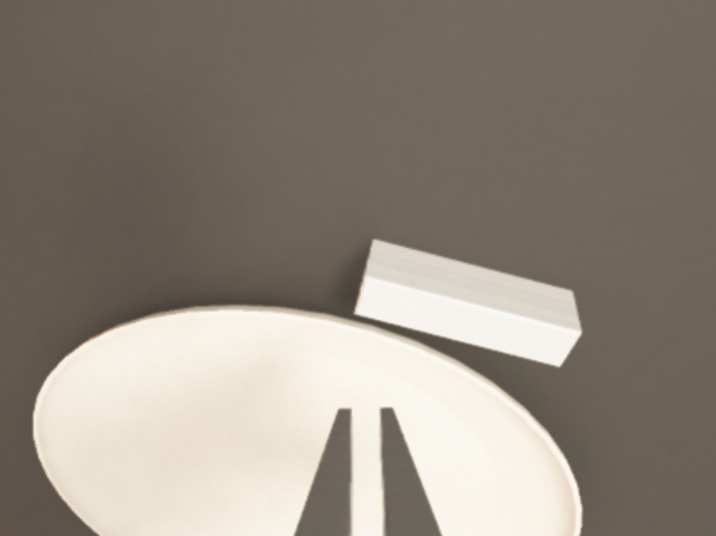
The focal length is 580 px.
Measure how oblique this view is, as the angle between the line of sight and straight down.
Roughly 39 degrees.

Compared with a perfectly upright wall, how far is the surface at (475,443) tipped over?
Roughly 87 degrees.

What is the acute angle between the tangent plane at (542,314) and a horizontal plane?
Roughly 89 degrees.

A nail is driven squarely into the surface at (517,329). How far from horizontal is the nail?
Roughly 89 degrees.

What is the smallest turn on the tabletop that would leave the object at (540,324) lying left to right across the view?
Roughly 12 degrees.

